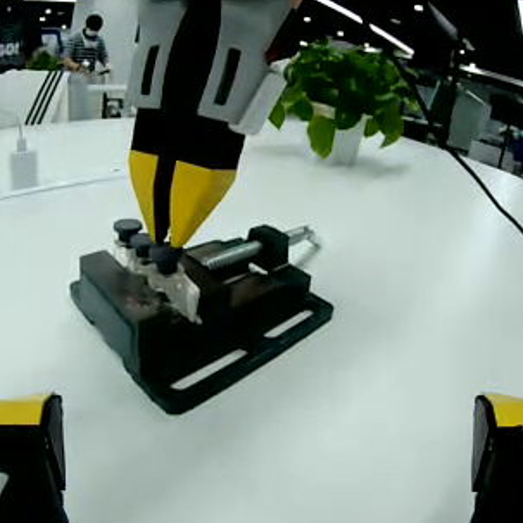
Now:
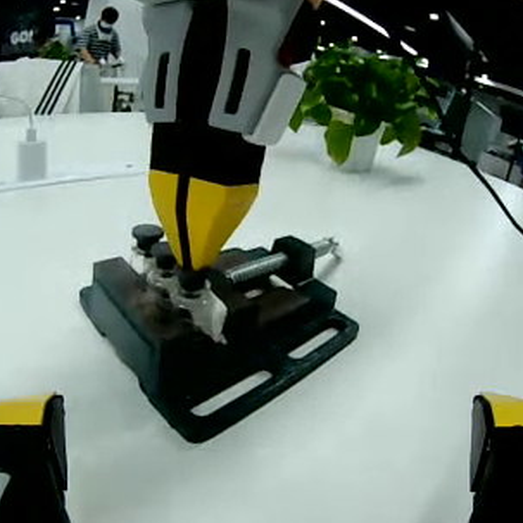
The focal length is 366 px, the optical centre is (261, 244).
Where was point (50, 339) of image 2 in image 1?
[44, 330]
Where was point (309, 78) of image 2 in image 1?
[290, 75]
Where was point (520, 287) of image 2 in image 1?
[504, 268]
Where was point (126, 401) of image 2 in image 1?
[113, 383]
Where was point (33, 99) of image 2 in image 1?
[22, 110]
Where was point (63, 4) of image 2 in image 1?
[48, 14]
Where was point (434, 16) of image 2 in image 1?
[418, 7]
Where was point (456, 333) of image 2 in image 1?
[435, 313]
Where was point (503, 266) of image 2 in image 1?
[487, 249]
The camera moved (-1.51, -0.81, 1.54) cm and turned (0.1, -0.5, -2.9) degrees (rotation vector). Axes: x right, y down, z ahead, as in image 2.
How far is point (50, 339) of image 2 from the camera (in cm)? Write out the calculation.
Same point in image 1: (44, 330)
Lens distortion: too large to triangulate
Estimated depth ≈ 18.7 cm
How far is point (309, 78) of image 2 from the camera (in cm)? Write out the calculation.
Same point in image 1: (290, 75)
Lens distortion: too large to triangulate
Estimated depth ≈ 73.6 cm
